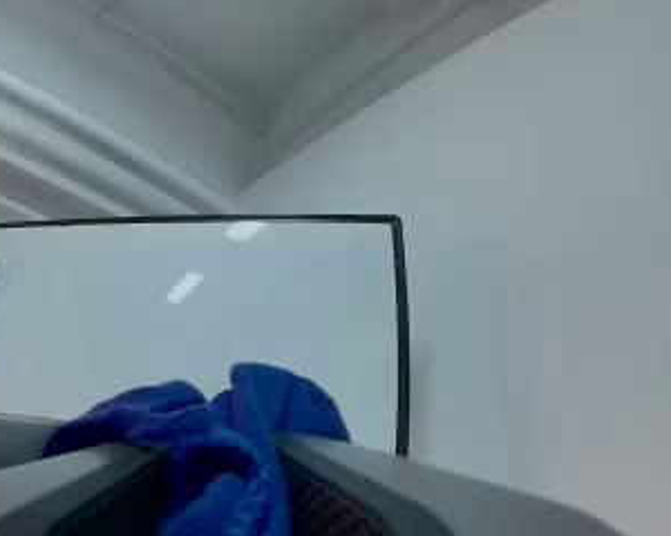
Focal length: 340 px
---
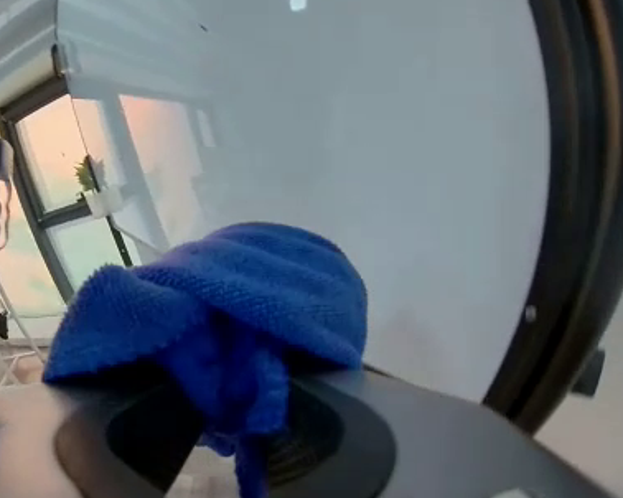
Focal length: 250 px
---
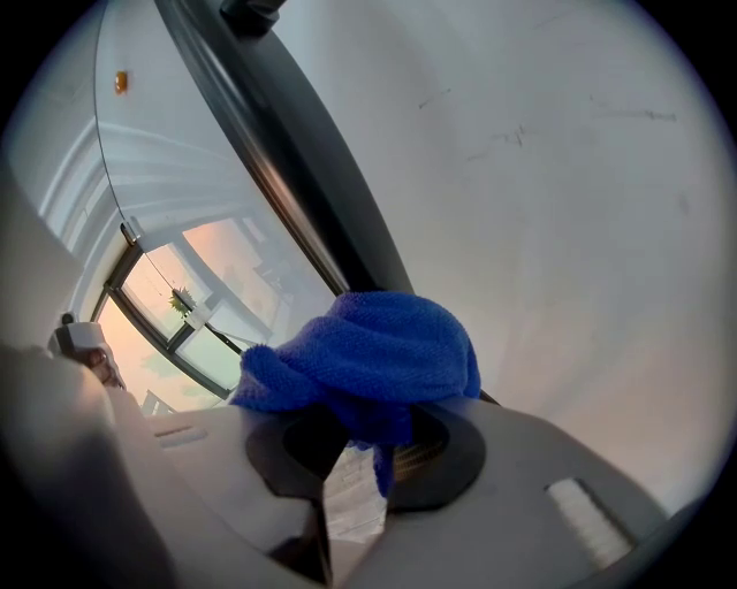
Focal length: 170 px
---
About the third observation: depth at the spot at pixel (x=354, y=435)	9 cm.
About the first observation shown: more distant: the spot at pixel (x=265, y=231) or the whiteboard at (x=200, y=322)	The spot at pixel (x=265, y=231).
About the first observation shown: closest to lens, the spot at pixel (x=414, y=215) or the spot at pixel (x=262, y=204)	The spot at pixel (x=414, y=215).
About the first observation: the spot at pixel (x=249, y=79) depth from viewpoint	200 cm.
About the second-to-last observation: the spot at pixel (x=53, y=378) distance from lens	5 cm.
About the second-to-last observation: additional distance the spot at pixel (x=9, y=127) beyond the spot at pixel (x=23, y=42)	30 cm.
